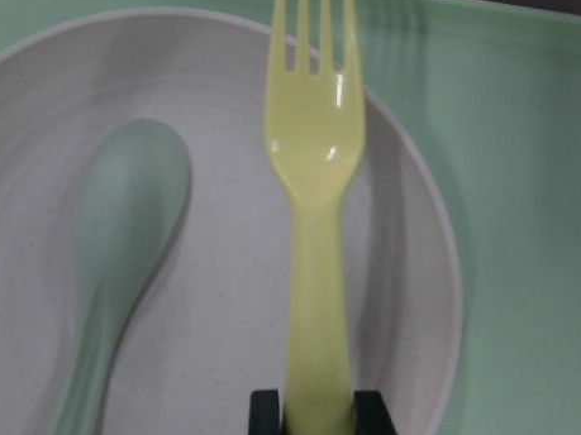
### Let me check the distance from the fork at x=317, y=154 to the plate at x=220, y=331. [centimetres] A rough figure will do. Answer in JSON.
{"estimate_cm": 8}

### Of the two, the fork at x=317, y=154 and the plate at x=220, y=331, which one is farther back? Answer in JSON.
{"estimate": "plate"}

### How far away does pixel x=471, y=194 sit from the point where this was shot, in centimetres? A rough figure will do. Answer in JSON.
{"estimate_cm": 23}

### Measure pixel x=247, y=405 to pixel x=90, y=100, straight line. [centimetres] A rough figure will do. Answer in JSON.
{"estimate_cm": 13}

### Does pixel x=249, y=14 sit beyond the 10cm mark from the camera? Answer in JSON.
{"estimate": true}

### Distance from pixel x=529, y=213 to pixel x=470, y=214, in centimetres? A rough figure will do. Answer in JSON.
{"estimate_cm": 2}

### Please report the distance between the lens and pixel x=247, y=405. [centimetres] A rough figure will do. Answer in JSON.
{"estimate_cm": 21}

